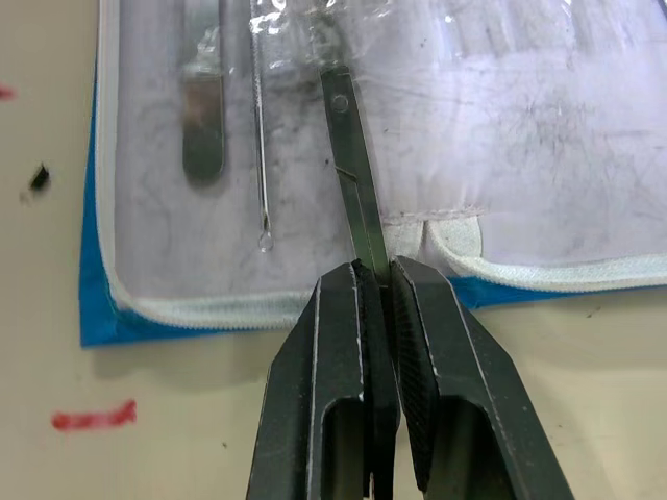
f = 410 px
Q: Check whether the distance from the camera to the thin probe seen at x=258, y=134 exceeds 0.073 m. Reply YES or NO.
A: YES
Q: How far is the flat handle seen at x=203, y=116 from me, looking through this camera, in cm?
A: 11.5 cm
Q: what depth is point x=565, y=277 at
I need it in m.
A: 0.107 m
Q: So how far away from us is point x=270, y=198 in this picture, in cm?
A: 11.1 cm
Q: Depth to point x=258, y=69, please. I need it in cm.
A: 11.9 cm
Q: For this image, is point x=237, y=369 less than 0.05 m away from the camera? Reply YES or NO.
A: NO
